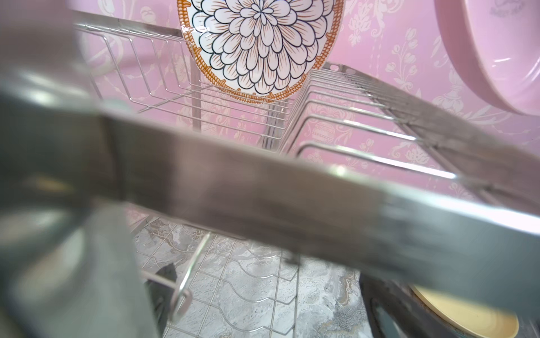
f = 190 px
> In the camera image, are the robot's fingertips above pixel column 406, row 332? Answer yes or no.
yes
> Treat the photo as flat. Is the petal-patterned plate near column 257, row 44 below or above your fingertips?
above
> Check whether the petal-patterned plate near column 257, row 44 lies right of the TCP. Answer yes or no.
no
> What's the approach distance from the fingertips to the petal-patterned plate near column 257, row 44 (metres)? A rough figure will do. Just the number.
0.29
